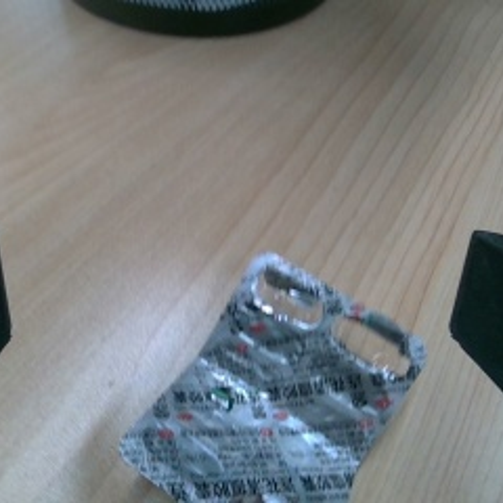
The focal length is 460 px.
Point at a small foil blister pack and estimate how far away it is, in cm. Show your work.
Position in the image: (258, 432)
Edge pixels: (195, 358), (364, 455)
Size in pixels = √((364 - 195)² + (455 - 358)²) = 195 px
Real size ≈ 5.7 cm
Depth = focal length × real size / size in pixels = 460 × 5.7 / 195 = 13.4 cm
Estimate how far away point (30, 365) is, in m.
0.148
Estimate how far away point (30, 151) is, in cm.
20.0
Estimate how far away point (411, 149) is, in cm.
20.8
